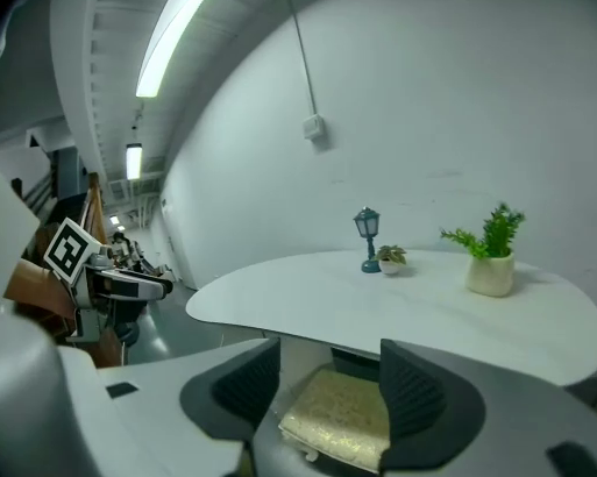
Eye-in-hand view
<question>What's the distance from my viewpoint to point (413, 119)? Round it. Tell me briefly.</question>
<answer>51cm or so.</answer>
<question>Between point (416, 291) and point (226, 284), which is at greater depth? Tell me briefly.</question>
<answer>That's point (226, 284).</answer>
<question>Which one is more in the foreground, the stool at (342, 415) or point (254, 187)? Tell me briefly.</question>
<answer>Going with the stool at (342, 415).</answer>
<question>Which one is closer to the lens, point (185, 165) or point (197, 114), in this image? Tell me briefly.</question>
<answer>I'd say point (197, 114).</answer>
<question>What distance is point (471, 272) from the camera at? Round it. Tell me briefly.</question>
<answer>I'd say 26cm.</answer>
